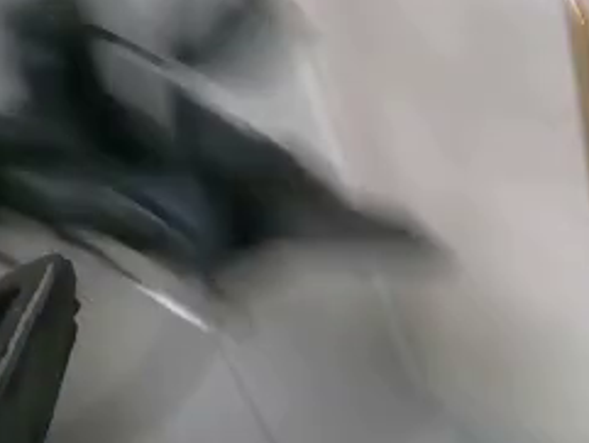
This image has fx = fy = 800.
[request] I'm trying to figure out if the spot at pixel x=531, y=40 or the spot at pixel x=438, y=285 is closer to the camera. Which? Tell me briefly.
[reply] Pretty sure it's the spot at pixel x=531, y=40.
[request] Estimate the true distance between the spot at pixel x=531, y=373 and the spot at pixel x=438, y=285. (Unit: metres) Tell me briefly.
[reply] Straight line: 0.139 m.
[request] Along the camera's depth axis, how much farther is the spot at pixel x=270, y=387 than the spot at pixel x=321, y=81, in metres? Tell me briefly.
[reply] The spot at pixel x=270, y=387 is farther by 0.139 m.
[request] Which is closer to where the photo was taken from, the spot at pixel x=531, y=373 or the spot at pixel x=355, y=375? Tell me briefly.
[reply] The spot at pixel x=531, y=373 is closer.
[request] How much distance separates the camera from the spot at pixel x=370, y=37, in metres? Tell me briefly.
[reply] About 0.700 m.
